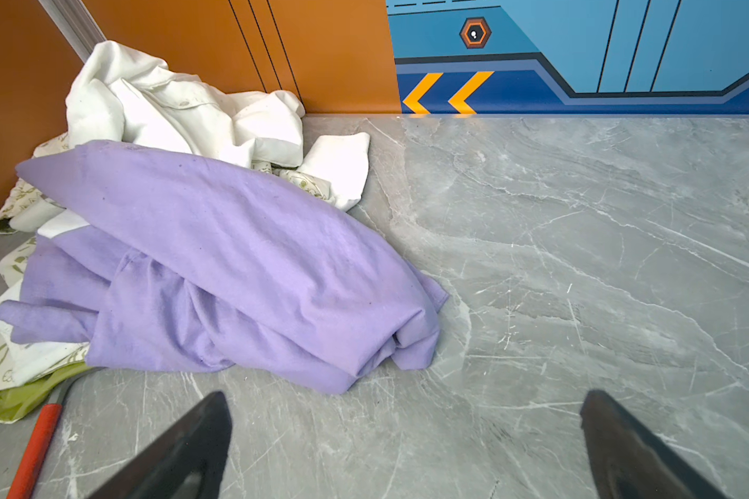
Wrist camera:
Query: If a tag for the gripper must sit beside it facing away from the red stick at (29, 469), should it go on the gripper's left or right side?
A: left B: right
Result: B
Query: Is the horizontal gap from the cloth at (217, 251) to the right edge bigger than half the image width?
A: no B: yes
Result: B
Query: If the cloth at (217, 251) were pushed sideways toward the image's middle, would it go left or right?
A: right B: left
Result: A
